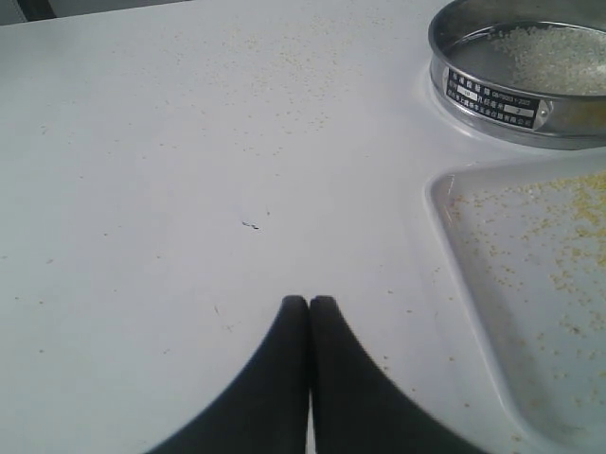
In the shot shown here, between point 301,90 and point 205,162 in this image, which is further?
point 301,90

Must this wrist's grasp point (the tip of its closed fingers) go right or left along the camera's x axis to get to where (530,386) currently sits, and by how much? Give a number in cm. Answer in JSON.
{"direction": "right", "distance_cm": 10.7}

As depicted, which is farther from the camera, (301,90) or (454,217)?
(301,90)

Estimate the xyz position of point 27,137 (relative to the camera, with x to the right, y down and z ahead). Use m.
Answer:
(-0.253, -0.063, 0.435)

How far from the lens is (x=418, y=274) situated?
27.6 cm

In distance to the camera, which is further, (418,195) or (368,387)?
(418,195)

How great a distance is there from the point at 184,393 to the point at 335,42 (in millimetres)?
402

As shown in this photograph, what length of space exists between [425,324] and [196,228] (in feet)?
0.54

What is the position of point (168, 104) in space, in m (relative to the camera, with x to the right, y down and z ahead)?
(-0.129, -0.098, 0.452)

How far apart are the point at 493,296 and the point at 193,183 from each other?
0.742 feet

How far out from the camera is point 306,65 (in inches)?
18.92

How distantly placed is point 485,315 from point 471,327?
0.01 meters

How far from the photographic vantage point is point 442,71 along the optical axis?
37.9 cm

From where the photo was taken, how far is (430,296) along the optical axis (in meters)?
0.27

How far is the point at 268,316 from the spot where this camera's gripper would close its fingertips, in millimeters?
150

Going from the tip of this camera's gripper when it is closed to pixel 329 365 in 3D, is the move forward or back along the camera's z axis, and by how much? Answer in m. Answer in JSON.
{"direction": "back", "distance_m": 0.036}

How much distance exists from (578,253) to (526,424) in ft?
0.37

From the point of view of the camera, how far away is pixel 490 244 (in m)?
0.29

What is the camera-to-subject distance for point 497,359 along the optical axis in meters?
0.23

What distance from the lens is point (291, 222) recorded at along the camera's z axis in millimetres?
319

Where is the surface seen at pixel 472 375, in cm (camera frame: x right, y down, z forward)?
(8.3, 8.2, 22.9)

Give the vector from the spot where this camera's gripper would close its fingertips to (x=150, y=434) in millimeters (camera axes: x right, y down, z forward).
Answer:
(-73, 76, 103)

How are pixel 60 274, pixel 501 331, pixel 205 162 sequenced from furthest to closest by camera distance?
pixel 205 162, pixel 60 274, pixel 501 331

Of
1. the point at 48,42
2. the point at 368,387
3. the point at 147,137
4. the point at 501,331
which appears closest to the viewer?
the point at 368,387

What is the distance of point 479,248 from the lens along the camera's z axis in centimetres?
28.7

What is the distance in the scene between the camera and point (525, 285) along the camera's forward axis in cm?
26.4

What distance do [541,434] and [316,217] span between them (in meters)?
0.17
